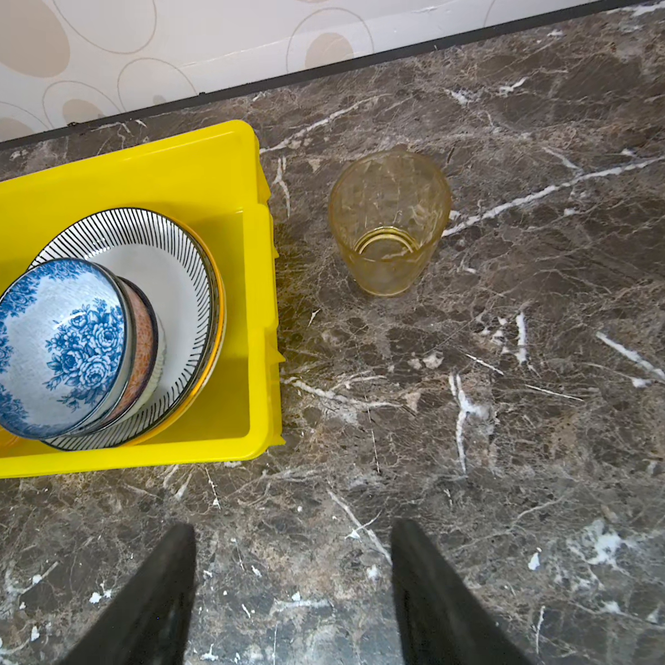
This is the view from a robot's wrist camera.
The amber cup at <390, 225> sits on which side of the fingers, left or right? right
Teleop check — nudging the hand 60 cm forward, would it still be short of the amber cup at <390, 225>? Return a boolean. False
